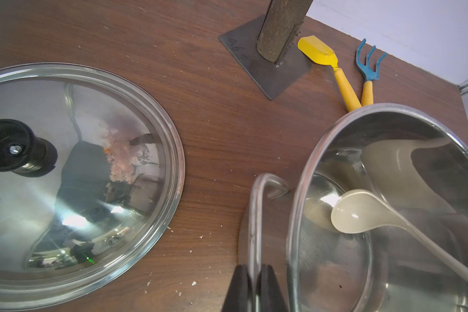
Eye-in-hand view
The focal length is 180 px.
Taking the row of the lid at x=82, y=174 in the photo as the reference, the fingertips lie below it.
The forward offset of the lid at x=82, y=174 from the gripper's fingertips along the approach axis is 12.5 centimetres.
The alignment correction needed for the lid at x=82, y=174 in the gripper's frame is 20.9 centimetres to the left and 2.1 centimetres down.
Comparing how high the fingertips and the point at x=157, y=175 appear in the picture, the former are lower.
